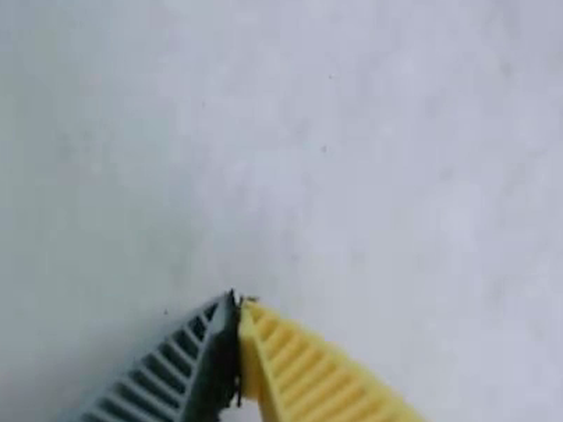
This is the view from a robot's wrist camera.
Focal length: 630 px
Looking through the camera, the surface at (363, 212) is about 13.8 centimeters away.
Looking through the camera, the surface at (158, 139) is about 14.4 centimeters away.
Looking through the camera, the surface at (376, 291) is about 13.6 centimeters away.
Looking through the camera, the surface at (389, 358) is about 13.4 centimeters away.
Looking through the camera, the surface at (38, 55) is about 14.9 centimeters away.
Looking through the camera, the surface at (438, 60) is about 14.1 centimeters away.
